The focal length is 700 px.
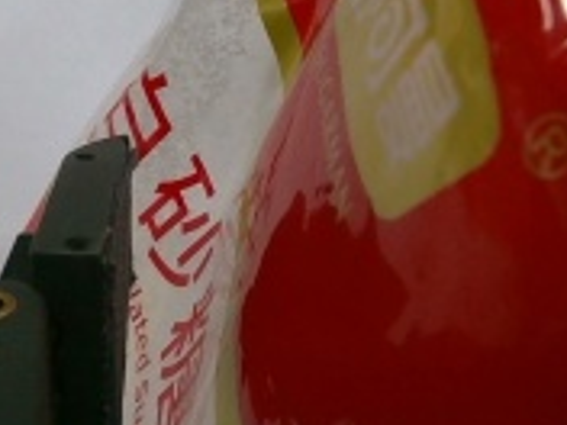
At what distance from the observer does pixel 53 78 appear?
0.264 m

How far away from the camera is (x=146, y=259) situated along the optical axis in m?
0.117

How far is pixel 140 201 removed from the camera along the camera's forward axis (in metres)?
0.119

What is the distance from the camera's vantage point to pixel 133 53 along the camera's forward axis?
28.8 cm

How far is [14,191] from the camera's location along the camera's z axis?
231 mm

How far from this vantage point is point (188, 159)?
0.359ft

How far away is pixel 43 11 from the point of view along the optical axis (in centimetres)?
28.0

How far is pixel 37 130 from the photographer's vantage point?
248 millimetres

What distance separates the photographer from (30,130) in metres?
0.247
